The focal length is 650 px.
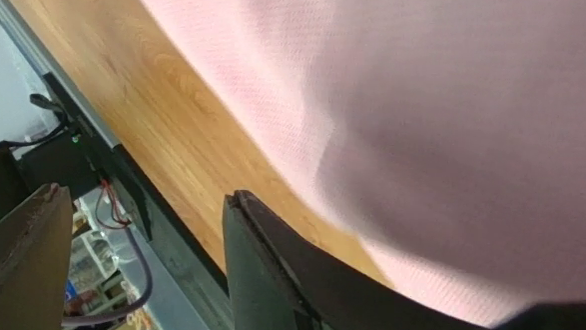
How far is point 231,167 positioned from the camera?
295 mm

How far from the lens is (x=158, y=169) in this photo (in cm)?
43.5

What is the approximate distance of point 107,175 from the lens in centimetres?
56.8

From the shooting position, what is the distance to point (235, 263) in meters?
0.131

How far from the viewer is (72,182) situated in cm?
56.2

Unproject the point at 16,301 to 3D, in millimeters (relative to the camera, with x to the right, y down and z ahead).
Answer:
(-40, 20, 90)

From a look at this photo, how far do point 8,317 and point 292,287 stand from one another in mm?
39

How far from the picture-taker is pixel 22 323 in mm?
93

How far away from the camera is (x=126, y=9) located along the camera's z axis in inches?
11.86

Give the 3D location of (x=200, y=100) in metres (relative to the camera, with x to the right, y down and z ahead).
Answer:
(-0.042, -0.029, 0.284)

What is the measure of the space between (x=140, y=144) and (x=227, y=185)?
0.142 metres

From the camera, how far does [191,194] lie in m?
0.388

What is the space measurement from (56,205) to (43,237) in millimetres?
16

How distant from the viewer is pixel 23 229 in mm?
104

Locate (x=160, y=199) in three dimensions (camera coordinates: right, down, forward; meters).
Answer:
(-0.103, 0.027, 0.495)
